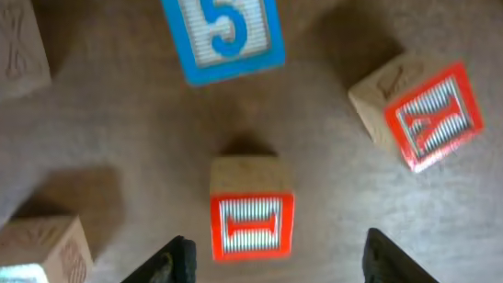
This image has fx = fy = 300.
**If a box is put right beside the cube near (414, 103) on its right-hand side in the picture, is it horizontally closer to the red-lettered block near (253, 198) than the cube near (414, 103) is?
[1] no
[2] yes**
[1] no

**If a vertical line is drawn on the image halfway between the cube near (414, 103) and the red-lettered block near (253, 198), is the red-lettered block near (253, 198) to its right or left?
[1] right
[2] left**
[2] left

